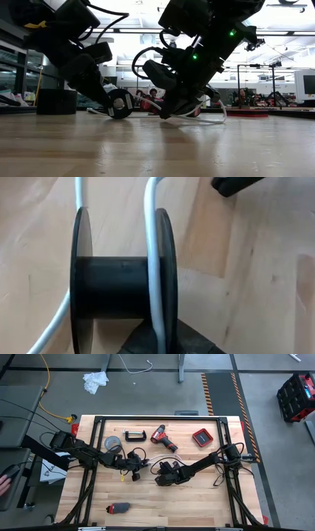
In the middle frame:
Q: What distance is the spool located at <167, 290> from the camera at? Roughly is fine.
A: 93 mm.
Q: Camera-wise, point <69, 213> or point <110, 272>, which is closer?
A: Point <110, 272>.
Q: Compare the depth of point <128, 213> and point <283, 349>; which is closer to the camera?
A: Point <283, 349>.
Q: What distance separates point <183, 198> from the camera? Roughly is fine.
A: 180 mm.
